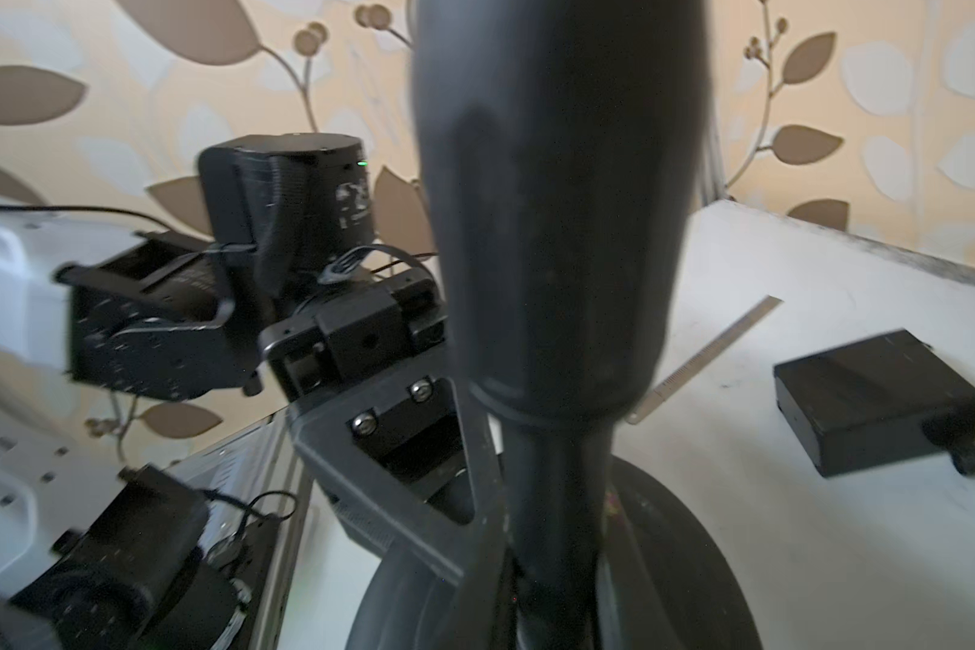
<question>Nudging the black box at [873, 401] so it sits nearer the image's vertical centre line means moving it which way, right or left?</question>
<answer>left</answer>
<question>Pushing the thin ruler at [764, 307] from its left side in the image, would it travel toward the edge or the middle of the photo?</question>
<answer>the edge</answer>
